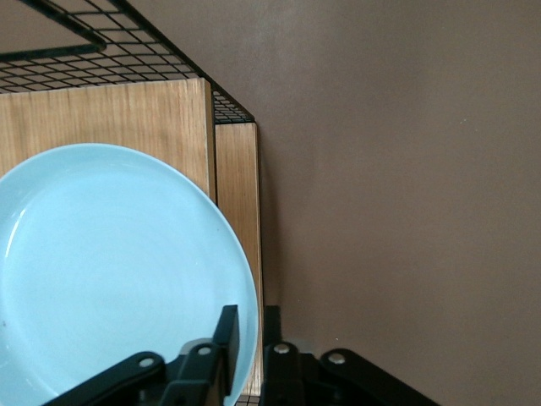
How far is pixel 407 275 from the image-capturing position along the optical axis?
33.5cm

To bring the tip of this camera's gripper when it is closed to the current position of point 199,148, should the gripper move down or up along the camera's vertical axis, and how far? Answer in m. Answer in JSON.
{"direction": "up", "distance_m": 0.091}

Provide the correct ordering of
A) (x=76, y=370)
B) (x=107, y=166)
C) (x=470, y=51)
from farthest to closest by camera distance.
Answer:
(x=470, y=51), (x=76, y=370), (x=107, y=166)

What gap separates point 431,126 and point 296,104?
0.14 meters

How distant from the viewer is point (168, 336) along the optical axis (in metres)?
0.19

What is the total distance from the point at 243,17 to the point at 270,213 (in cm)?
20.5

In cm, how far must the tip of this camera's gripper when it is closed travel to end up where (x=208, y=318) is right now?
3.5

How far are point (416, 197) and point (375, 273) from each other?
0.09m

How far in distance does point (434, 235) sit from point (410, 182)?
5.9 cm

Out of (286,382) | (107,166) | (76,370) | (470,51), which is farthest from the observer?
(470,51)

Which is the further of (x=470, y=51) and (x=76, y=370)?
(x=470, y=51)

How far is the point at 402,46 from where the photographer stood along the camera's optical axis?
31.7cm

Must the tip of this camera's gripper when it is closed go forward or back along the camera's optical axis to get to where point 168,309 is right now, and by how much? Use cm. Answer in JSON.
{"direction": "forward", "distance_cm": 2.7}

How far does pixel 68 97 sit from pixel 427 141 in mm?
304

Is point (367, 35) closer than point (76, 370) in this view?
No

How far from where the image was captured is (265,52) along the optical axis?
0.34 meters

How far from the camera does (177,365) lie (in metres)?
0.12

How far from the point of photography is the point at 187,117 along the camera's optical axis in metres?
0.18

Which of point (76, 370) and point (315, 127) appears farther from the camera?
point (315, 127)

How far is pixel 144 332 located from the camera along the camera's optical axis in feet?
0.64

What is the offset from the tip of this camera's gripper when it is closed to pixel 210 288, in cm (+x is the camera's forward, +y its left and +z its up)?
(2.0, 2.4, 1.3)

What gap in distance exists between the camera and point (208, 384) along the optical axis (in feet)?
0.30

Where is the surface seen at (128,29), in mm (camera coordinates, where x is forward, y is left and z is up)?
(128, 57, 69)

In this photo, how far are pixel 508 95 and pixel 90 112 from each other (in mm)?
356

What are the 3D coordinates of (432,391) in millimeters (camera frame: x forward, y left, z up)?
(342, -169, -197)

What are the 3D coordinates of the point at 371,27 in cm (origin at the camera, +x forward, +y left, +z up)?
(32.0, -9.7, 17.4)

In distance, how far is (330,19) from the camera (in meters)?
0.32
